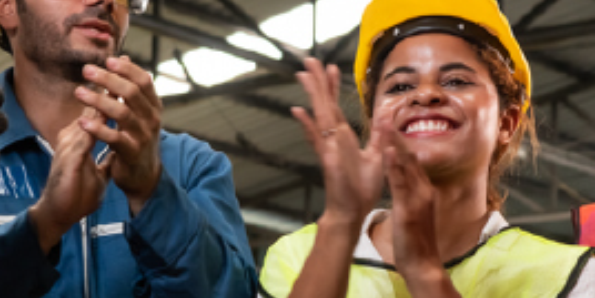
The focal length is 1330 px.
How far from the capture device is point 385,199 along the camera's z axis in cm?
1016

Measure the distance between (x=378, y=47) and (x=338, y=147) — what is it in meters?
0.63

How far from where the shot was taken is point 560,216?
16.7m

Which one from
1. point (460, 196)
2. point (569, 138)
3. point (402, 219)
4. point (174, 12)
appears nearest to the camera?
point (402, 219)

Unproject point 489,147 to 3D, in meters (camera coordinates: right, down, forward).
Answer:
(0.41, 0.00, 2.92)

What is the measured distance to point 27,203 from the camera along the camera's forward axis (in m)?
3.05

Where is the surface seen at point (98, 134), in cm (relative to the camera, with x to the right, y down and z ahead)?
(-40, -3, 268)

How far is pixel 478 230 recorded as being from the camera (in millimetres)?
2846

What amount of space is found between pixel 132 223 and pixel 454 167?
69 cm

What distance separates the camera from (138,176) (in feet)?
9.02

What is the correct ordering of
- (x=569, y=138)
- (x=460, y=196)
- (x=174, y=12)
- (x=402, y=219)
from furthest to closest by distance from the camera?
(x=569, y=138)
(x=174, y=12)
(x=460, y=196)
(x=402, y=219)

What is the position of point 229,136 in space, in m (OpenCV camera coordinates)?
(-0.88, -0.16, 17.30)

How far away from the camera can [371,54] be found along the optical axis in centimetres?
306

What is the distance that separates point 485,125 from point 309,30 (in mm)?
10955

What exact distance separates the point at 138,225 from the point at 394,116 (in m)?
0.60

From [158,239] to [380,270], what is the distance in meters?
0.46

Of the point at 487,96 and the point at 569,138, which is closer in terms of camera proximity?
the point at 487,96

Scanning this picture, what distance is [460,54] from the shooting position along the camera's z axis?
116 inches

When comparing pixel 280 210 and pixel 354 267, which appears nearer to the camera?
pixel 354 267

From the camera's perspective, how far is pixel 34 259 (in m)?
2.65

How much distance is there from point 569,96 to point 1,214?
14.6 metres

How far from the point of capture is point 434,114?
284 centimetres

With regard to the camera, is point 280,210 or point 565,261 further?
point 280,210
